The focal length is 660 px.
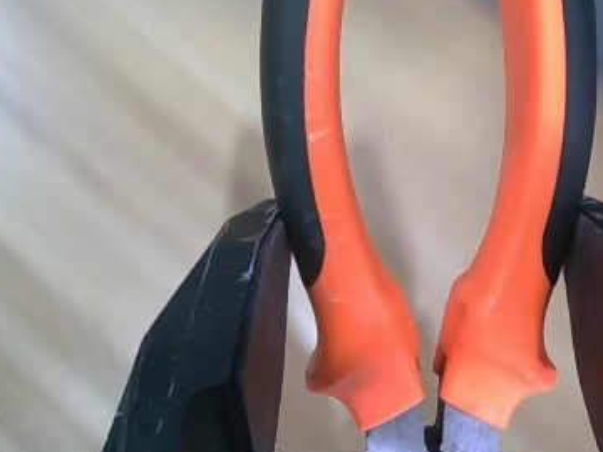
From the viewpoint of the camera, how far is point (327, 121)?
0.105 meters

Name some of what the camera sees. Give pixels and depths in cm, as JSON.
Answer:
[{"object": "orange-and-black pliers", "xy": [324, 32], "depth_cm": 10.3}]

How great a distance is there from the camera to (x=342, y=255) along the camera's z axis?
4.14 inches

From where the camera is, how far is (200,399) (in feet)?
0.264

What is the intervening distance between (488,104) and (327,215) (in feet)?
0.506

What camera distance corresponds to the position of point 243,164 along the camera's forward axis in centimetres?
22.1

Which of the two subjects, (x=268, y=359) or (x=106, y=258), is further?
(x=106, y=258)

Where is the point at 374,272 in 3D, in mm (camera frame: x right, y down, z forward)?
(12, 7, 105)

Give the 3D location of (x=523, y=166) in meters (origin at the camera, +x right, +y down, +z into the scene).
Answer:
(0.036, -0.010, 0.103)

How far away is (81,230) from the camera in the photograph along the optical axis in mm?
209

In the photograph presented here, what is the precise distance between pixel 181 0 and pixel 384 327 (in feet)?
0.589

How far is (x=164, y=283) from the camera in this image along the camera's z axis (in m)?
0.205

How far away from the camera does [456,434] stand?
4.22 inches

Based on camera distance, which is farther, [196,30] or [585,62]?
[196,30]

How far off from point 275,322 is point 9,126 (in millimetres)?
152

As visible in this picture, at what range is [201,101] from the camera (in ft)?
0.751

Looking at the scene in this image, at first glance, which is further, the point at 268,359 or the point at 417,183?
the point at 417,183

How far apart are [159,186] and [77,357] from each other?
5.6 centimetres
